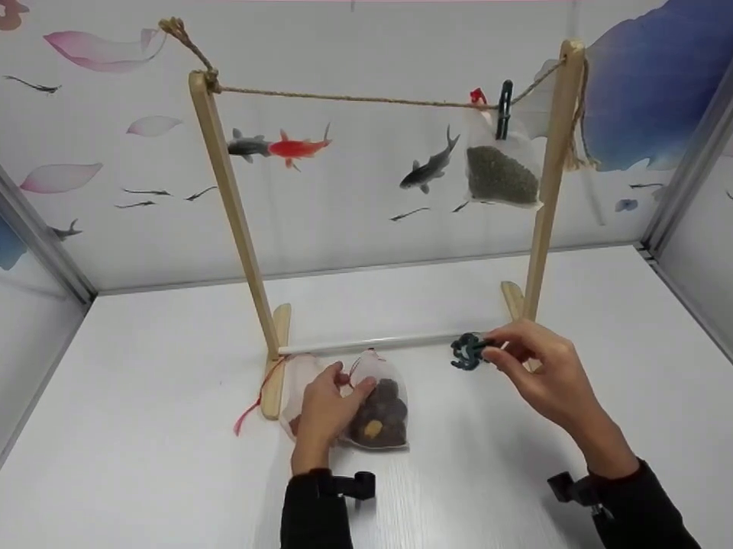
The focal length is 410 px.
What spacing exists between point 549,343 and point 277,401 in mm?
406

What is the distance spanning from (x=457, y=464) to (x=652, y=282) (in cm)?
52.0

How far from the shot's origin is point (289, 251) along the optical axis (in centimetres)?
83.5

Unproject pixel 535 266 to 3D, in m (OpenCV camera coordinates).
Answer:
(0.237, -0.012, 0.567)

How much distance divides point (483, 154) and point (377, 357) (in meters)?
0.35

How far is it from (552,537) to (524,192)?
408 millimetres

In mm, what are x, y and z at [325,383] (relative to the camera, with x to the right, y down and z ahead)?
(-58, 153, 572)

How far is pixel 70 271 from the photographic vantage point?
81.3 centimetres

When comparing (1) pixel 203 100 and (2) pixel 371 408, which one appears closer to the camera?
(1) pixel 203 100

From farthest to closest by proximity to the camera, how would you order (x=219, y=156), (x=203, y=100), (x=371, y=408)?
(x=371, y=408) > (x=219, y=156) > (x=203, y=100)

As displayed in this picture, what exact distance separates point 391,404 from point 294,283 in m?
0.34

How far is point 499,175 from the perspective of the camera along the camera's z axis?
1.437ft

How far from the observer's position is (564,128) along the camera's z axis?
0.41 meters

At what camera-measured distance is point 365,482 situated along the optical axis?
0.49 m

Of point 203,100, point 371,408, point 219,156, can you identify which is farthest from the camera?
point 371,408

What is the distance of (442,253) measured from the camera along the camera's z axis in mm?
844

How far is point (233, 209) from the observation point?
1.462 ft

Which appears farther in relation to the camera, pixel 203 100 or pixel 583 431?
pixel 583 431

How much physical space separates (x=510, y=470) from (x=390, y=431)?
16.5 centimetres

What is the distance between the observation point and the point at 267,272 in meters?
0.86

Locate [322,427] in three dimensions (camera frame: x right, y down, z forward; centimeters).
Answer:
(-5.5, 19.3, 51.0)

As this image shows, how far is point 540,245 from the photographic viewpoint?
53.0 centimetres
